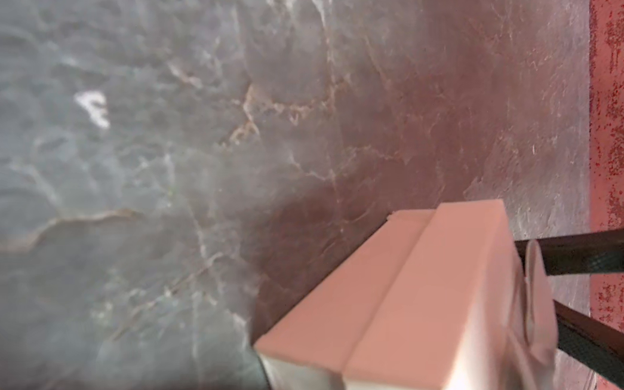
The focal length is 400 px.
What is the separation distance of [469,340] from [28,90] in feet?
0.27

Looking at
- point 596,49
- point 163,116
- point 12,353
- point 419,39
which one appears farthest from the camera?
point 596,49

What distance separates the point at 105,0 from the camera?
0.07 metres

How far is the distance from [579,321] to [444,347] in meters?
0.10

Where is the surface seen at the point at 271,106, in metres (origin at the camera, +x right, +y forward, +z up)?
(-0.010, 0.097, 0.019)

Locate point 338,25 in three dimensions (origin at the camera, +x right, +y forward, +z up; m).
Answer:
(0.007, 0.119, 0.044)

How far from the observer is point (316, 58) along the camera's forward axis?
0.11 m

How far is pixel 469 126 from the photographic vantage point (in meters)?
0.20

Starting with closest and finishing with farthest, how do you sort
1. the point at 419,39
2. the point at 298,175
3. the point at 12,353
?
1. the point at 12,353
2. the point at 298,175
3. the point at 419,39

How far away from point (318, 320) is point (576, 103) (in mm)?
441

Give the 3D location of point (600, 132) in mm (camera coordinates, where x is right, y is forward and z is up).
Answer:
(368, 528, 72)

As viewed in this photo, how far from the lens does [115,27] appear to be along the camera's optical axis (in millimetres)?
71

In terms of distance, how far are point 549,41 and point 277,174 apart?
0.32m

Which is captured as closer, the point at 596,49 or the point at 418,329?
the point at 418,329

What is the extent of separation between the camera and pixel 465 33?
0.639ft

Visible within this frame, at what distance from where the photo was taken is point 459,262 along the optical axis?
9.4 centimetres

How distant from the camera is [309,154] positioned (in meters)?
0.11

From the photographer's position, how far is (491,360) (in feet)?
0.25

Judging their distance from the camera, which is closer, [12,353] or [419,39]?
[12,353]

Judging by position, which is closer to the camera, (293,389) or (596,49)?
(293,389)

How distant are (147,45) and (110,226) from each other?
0.102ft

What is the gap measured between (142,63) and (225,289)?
0.142 ft

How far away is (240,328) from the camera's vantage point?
87mm
